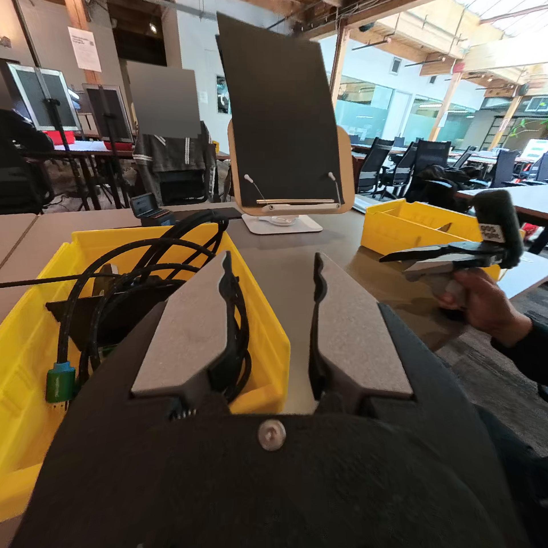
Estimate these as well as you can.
Is distance camera to the spot at pixel (420, 171) smaller than 100cm? Return JSON.
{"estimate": false}
distance camera the spot at pixel (269, 202)
(Unit: cm) Return JSON.
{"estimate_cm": 55.1}
As seen in the photo, which lies farther from the camera: the spot at pixel (481, 50) or the spot at pixel (176, 507)? Return JSON.
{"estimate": "spot at pixel (481, 50)"}
I want to know how far the spot at pixel (193, 171) is from the spot at pixel (65, 298). (Unit: cm) Return JSON.
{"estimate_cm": 197.3}
